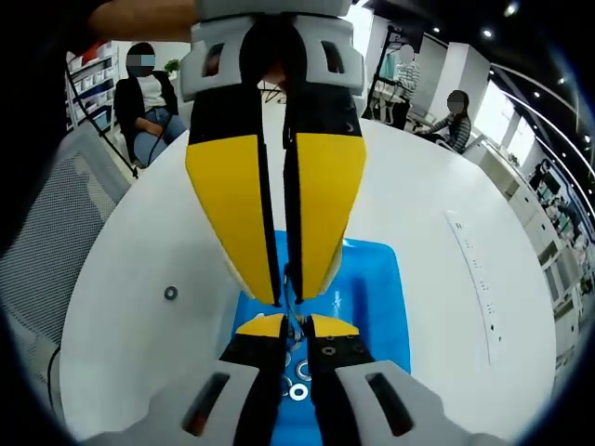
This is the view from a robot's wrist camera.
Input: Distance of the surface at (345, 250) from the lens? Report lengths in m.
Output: 0.166 meters
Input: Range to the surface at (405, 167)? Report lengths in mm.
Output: 388 millimeters
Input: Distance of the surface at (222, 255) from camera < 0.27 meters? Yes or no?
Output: yes
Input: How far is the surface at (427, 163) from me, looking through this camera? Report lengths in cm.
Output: 44.0 centimeters
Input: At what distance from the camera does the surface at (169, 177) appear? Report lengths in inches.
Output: 10.5 inches
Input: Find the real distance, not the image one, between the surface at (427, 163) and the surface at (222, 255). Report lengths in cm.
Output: 54.3 centimeters
